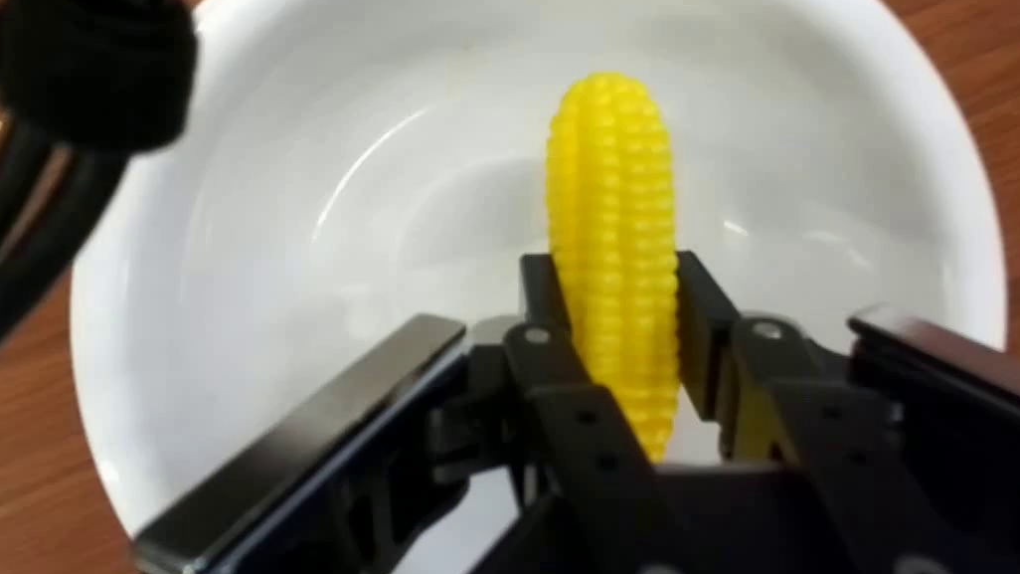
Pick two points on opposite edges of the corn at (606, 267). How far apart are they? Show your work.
Physical span ≈ 2.5 cm
Edges: (556, 269), (676, 266)
Span in pixels = √((676 - 556)² + (269 - 266)²) = 120 px
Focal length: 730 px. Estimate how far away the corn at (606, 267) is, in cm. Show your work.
Depth = focal length · physical span / span in pixels = 730 · 2.5 / 120 = 15.2 cm
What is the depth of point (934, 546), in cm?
7.2
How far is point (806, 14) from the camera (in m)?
0.175
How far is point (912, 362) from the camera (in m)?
0.115
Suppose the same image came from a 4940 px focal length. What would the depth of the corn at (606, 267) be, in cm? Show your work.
Depth = focal length · physical span / span in pixels = 4940 · 2.5 / 120 = 102.9 cm
